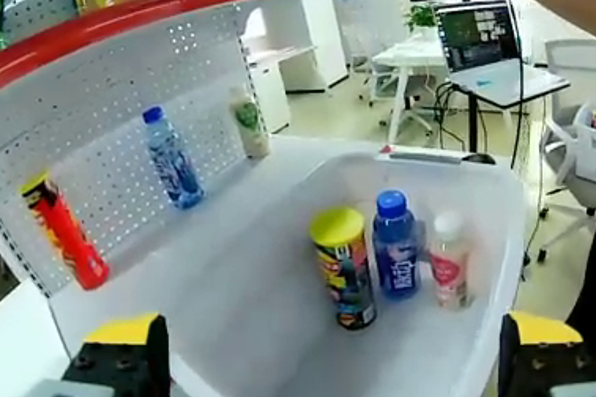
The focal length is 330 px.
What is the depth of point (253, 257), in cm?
40.1
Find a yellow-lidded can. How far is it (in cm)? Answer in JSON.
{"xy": [342, 267], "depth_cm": 41.3}
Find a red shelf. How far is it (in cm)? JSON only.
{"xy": [101, 27], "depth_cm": 27.6}
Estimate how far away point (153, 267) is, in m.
0.470
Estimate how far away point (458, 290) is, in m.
0.448
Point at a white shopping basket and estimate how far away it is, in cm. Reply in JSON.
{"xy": [290, 393], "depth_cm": 39.9}
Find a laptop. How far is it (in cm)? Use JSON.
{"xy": [480, 38], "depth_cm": 97.6}
